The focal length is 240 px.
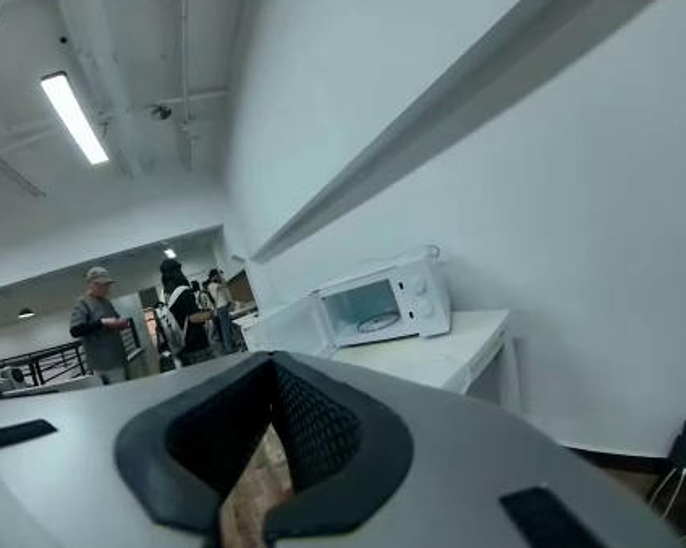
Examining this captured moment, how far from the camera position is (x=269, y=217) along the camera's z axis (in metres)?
2.114

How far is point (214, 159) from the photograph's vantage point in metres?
3.080

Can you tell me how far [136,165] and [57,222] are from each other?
1.578 m

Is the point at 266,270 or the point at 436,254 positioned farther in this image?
the point at 266,270

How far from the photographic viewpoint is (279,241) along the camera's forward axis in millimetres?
2525

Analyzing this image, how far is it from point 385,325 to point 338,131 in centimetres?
85.0

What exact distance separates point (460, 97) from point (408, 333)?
0.813 metres

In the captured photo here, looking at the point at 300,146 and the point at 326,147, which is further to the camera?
the point at 300,146

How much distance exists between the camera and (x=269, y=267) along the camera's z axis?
10.577ft

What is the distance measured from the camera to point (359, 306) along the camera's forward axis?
1194 millimetres

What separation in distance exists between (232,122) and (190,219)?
1.706 m

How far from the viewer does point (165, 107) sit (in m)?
1.518

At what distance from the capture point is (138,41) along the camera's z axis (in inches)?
37.76

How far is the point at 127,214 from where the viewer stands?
256.5 centimetres

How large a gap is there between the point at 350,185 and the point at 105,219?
3597 mm

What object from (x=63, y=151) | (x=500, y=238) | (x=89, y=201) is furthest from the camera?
(x=89, y=201)

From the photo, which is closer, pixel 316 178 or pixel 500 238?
pixel 500 238

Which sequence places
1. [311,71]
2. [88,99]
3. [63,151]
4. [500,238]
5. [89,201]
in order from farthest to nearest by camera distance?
[89,201], [63,151], [88,99], [311,71], [500,238]

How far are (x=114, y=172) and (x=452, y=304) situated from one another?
443.4cm

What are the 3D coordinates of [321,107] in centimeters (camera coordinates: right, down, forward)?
(-6.9, -79.8, 101.3)

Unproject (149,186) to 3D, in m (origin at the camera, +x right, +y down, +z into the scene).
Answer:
(-2.872, -1.274, 2.747)

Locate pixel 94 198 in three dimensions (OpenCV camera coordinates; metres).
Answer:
(-3.609, -1.027, 2.279)

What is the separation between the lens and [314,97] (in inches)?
39.83
